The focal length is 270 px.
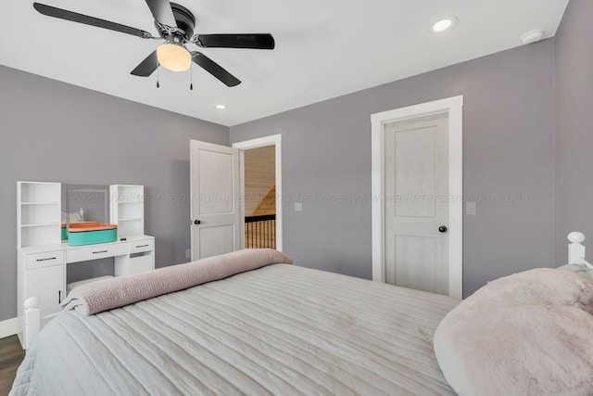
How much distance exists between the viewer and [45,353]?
1.08 metres

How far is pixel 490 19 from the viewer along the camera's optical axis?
6.03 ft

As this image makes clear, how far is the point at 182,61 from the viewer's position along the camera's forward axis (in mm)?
1651

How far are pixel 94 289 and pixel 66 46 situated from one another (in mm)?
2012

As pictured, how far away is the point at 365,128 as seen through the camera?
3.01 m

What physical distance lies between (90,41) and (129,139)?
1.43 m

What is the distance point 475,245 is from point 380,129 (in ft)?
4.73

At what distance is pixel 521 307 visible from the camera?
28.2 inches

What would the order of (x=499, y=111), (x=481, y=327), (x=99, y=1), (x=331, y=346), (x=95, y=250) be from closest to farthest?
(x=481, y=327) < (x=331, y=346) < (x=99, y=1) < (x=499, y=111) < (x=95, y=250)

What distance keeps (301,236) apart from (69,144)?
9.17ft

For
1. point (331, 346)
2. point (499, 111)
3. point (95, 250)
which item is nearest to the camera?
point (331, 346)

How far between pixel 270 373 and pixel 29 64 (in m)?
3.29

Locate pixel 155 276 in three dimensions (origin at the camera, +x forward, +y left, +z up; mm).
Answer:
(1534, 809, -451)

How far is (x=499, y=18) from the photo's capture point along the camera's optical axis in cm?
182

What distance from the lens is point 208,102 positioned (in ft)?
11.0

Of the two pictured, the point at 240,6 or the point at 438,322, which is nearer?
the point at 438,322

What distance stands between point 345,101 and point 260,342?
2.82 meters

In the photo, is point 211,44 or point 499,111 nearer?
point 211,44

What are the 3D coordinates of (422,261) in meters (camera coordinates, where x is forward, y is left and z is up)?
(2.76, -1.29, -0.65)

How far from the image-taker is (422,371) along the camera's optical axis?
832 mm

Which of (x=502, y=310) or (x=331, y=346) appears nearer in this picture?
(x=502, y=310)

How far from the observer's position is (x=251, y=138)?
410 centimetres

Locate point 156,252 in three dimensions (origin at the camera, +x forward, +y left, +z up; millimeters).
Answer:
(3523, 1846, -719)
